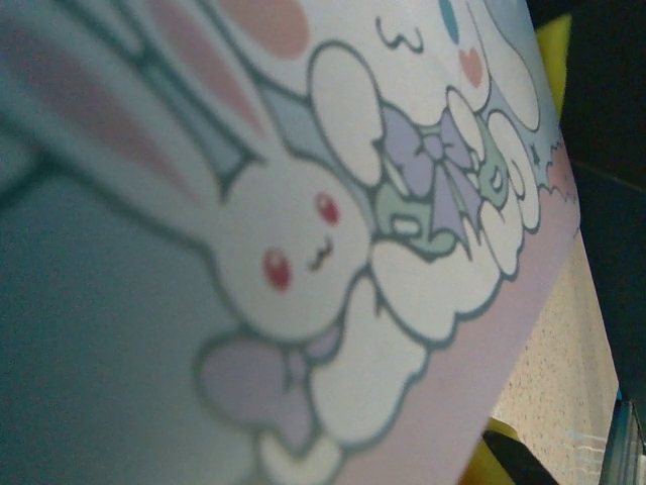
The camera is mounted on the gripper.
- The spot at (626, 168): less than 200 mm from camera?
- Yes
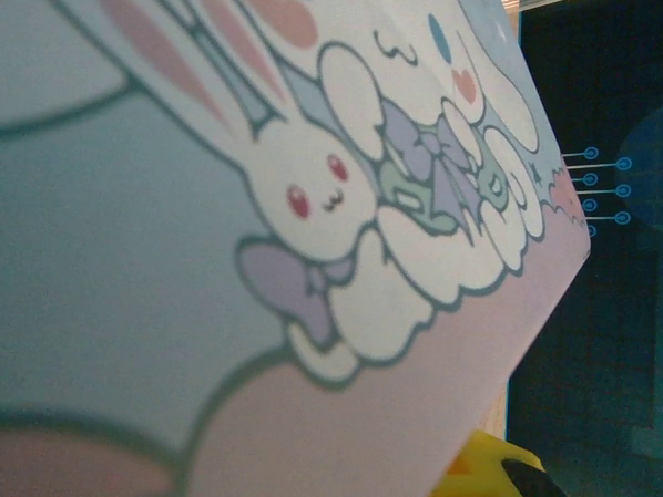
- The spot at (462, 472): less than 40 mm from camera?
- No
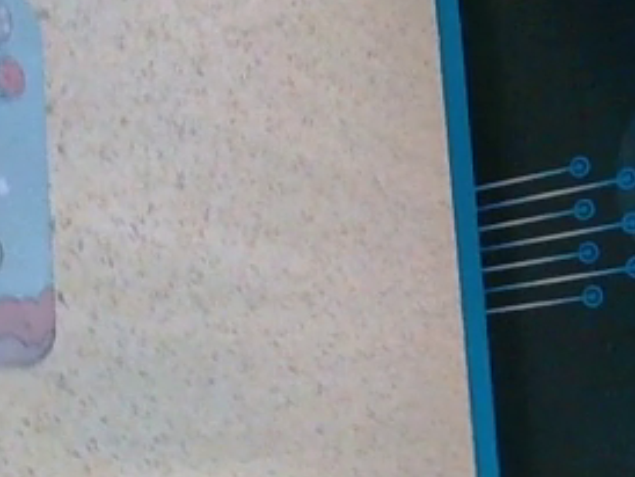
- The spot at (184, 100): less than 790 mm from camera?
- Yes
